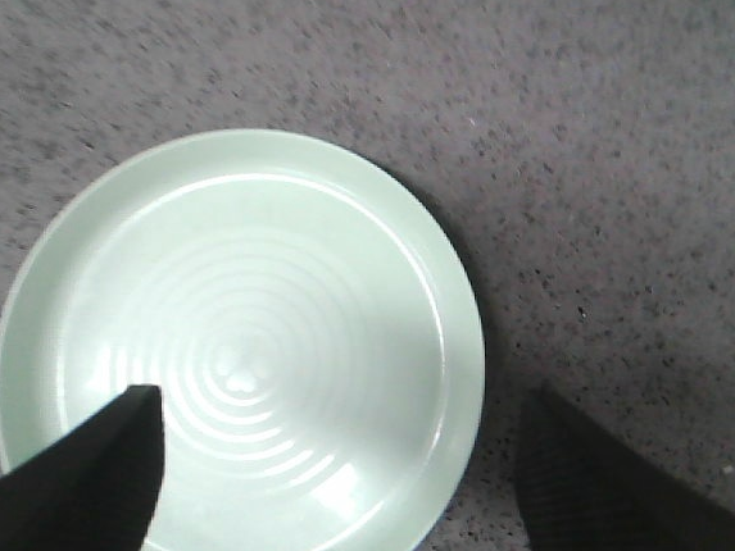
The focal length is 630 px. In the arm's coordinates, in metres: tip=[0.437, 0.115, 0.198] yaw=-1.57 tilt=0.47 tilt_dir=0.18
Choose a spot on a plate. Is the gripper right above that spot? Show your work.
Plate: pixel (253, 272)
Spot straight below the gripper: (367, 380)
Offset right in the picture ≈ -0.048 m
Offset up in the picture ≈ 0.043 m
Picture right, in the arm's axes = (cos(yaw), sin(yaw)) = (cos(-1.57), sin(-1.57)) = (0.001, -1.000)
Picture up, in the arm's axes = (-sin(yaw), cos(yaw)) = (1.000, 0.001)
Move = offset right · picture right + offset up · picture up = -0.048 · (0.001, -1.000) + 0.043 · (1.000, 0.001) = (0.043, 0.048) m
Target = tip + move = (0.437, 0.115) + (0.043, 0.048) = (0.480, 0.163) m
Length of the move = √(0.043² + 0.048²) = 0.064 m
Lined up (within 0.02 m)? 0.064 ≥ 0.02, so no
